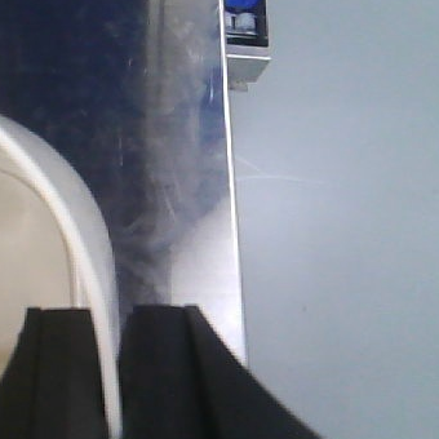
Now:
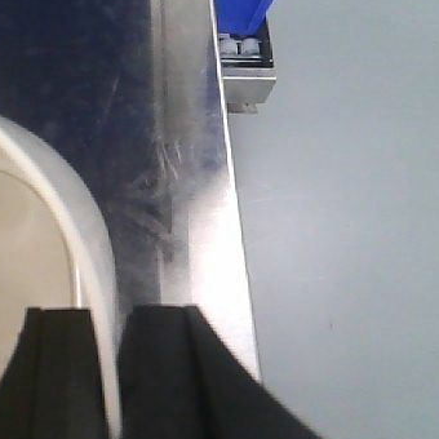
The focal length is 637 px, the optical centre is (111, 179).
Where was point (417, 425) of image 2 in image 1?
[384, 408]
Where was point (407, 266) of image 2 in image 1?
[386, 252]
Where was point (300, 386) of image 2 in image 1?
[273, 365]
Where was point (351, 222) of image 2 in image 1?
[335, 205]
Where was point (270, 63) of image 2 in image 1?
[265, 41]
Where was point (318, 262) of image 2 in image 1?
[299, 244]
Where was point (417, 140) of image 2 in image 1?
[406, 125]
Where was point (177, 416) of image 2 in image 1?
on the gripper
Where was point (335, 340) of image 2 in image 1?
[310, 321]
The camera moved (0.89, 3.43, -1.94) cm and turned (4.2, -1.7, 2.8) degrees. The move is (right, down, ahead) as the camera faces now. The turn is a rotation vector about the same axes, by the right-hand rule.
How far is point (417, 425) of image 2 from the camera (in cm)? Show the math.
In image 1: (384, 408)
Lens distortion: small
Corrected for the turn = (384, 408) rotated by (-4.2, 1.7, -2.8) degrees = (428, 451)
Disparity in y = 451 - 425 = 26 px
Pixels from centre = 451 - 179 = 272 px
Depth = (focal length × move down - pixels from centre × move ahead) / disparity = (637 × 3.43 - 272 × (-1.94)) / 26 = (2184.91 - (-527.68)) / 26 = 2712.59 / 26 = 104.3 cm
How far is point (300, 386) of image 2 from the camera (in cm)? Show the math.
In image 1: (273, 365)
Lens distortion: small
Corrected for the turn = (273, 365) rotated by (-4.2, 1.7, -2.8) degrees = (308, 410)
Disparity in y = 410 - 386 = 24 px
Pixels from centre = 410 - 179 = 231 px
Depth = (focal length × move down - pixels from centre × move ahead) / disparity = (637 × 3.43 - 231 × (-1.94)) / 24 = (2184.91 - (-448.14)) / 24 = 2633.05 / 24 = 109.7 cm
